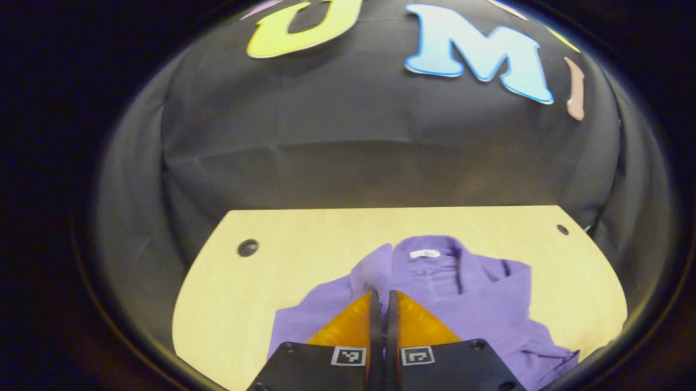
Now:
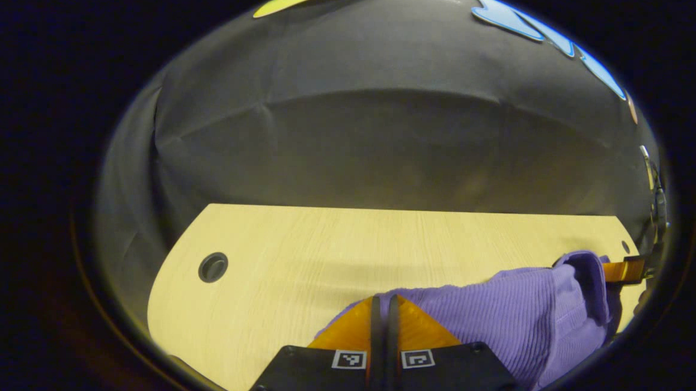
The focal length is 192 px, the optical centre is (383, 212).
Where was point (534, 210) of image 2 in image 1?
[436, 202]
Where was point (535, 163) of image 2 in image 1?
[425, 171]
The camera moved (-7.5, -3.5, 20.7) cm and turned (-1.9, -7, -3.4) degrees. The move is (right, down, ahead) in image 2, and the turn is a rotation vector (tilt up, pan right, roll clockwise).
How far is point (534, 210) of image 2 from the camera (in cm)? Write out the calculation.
Same point in image 1: (436, 202)
Lens distortion: too large to triangulate
Depth by eye ≈ 28.0 cm
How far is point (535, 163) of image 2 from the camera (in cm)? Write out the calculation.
Same point in image 1: (425, 171)
Lens distortion: too large to triangulate
Depth by eye ≈ 22.0 cm
